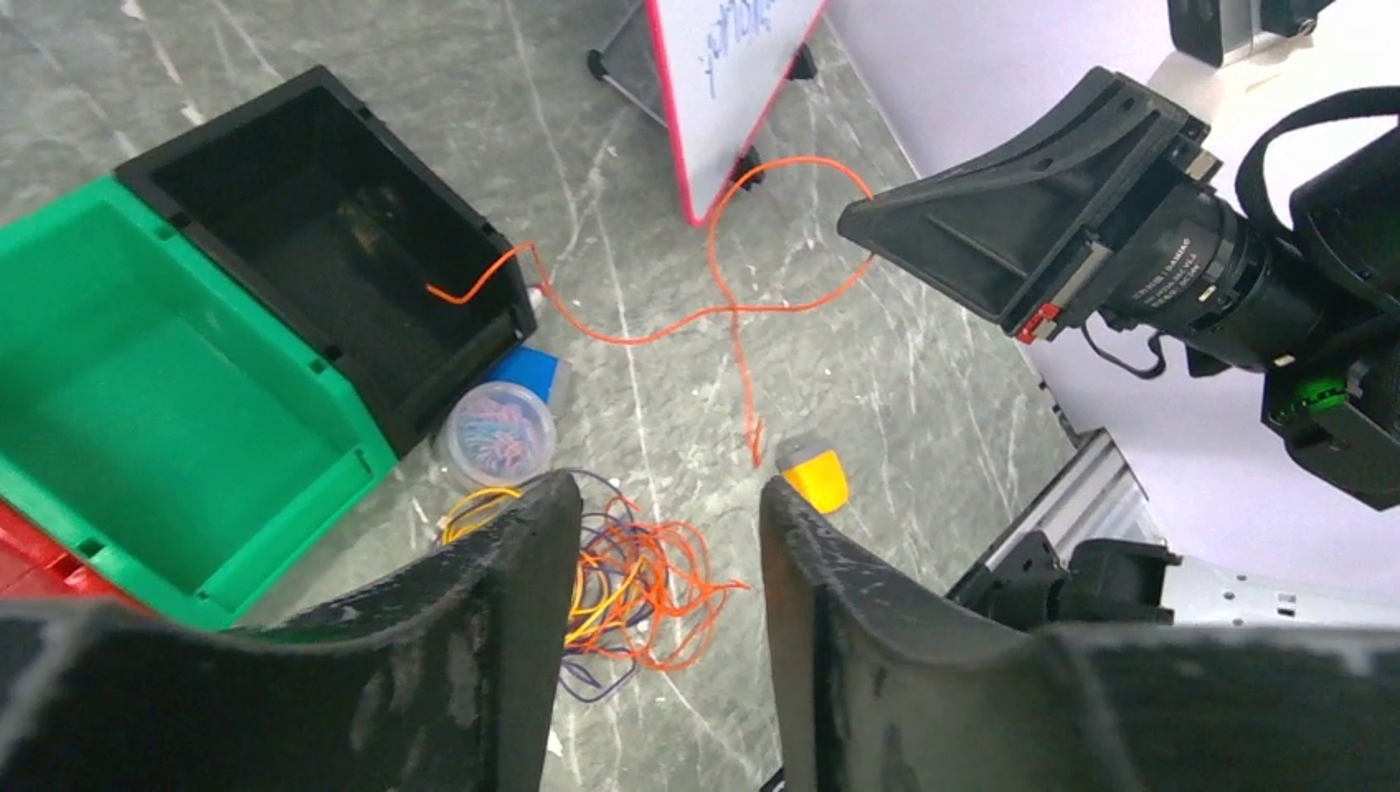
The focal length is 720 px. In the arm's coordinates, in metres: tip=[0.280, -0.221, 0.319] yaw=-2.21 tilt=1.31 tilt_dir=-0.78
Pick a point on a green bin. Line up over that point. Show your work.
Green bin: pixel (197, 449)
Going straight down, the gripper lands at: (422, 610)
Gap right in the picture ≈ -0.125 m
Gap up in the picture ≈ 0.073 m
Picture right, in the arm's axes = (cos(yaw), sin(yaw)) = (cos(-2.21), sin(-2.21)) = (-0.597, -0.803)
Picture up, in the arm's axes = (-sin(yaw), cos(yaw)) = (0.803, -0.597)
Move = gap right × picture right + gap up × picture up = -0.125 × (-0.597, -0.803) + 0.073 × (0.803, -0.597) = (0.133, 0.057) m
Target = tip + move = (0.280, -0.221) + (0.133, 0.057) = (0.413, -0.164) m
Length of the move = √(0.133² + 0.057²) = 0.145 m
Lined up already (within 0.02 m)? 0.145 ≥ 0.02, so no
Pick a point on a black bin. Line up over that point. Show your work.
Black bin: pixel (289, 185)
Going straight down, the gripper lands at: (422, 610)
Gap right in the picture ≈ -0.117 m
Gap up in the picture ≈ 0.241 m
Picture right, in the arm's axes = (cos(yaw), sin(yaw)) = (cos(-2.21), sin(-2.21)) = (-0.597, -0.803)
Picture up, in the arm's axes = (-sin(yaw), cos(yaw)) = (0.803, -0.597)
Move = gap right × picture right + gap up × picture up = -0.117 × (-0.597, -0.803) + 0.241 × (0.803, -0.597) = (0.263, -0.050) m
Target = tip + move = (0.280, -0.221) + (0.263, -0.050) = (0.543, -0.271) m
Length of the move = √(0.263² + (-0.050)²) = 0.268 m
Lined up already (within 0.02 m)? 0.268 ≥ 0.02, so no
